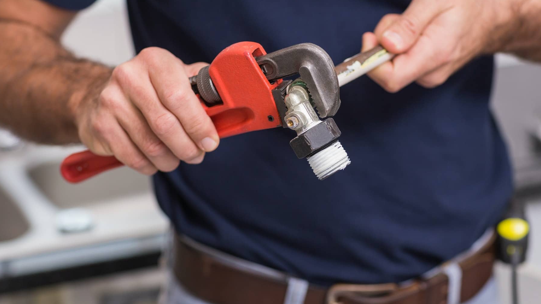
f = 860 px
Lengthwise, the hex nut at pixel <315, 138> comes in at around 34mm.
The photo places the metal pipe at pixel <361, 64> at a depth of 636mm.
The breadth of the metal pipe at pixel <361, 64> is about 16mm.
